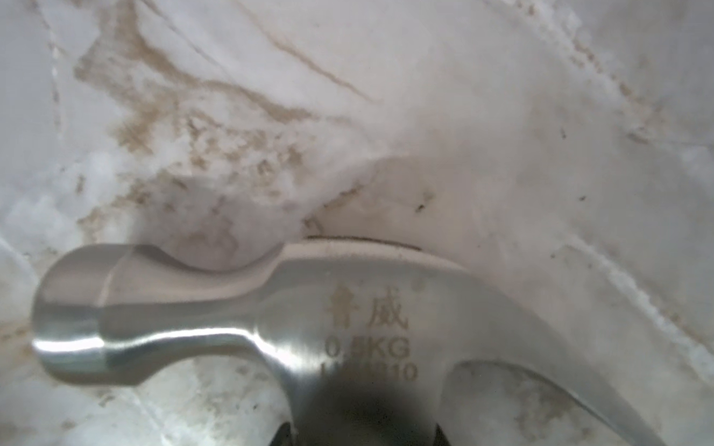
1. Please tell me the depth of the surface at (539,278) as seen from the camera.
1. 6.0 centimeters
2. 15.4 centimeters
3. 9.6 centimeters
4. 3.7 centimeters
3.
2. Is the surface at (234,105) farther from the camera than the surface at (169,298), or is it the other way around?
1. the surface at (234,105)
2. the surface at (169,298)
1.
3. Distance of the surface at (79,355) from the lens?
1. 4.0 centimeters
2. 6.8 centimeters
2.
4. what's the real distance the surface at (79,355) to the surface at (234,105)
1. 12.3 centimeters
2. 49.1 centimeters
3. 6.2 centimeters
4. 24.6 centimeters
3.
5. Is the separation between the surface at (291,121) and the camera under 4 centimeters?
1. No
2. Yes
1.
6. How far back from the lens is the surface at (663,326)?
1. 9.6 centimeters
2. 18.2 centimeters
3. 5.1 centimeters
4. 2.7 centimeters
1.
7. Find the distance between the surface at (42,183) and the camera.
1. 2.9 centimeters
2. 17.2 centimeters
3. 9.5 centimeters
4. 5.2 centimeters
3.
8. How far is the surface at (42,183) from the surface at (663,326)?
1. 16.8 centimeters
2. 36.5 centimeters
1.
